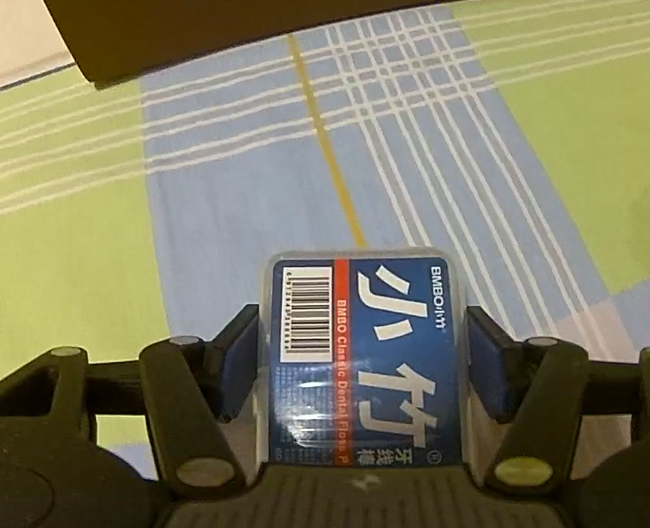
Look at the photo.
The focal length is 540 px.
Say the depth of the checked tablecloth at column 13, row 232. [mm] ~191 mm
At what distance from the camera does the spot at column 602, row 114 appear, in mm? ~200 mm
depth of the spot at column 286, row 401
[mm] ~132 mm
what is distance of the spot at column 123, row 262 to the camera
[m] ~0.185 m
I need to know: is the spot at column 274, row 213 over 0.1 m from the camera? yep
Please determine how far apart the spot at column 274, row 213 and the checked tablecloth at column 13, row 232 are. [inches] ~4.2 in
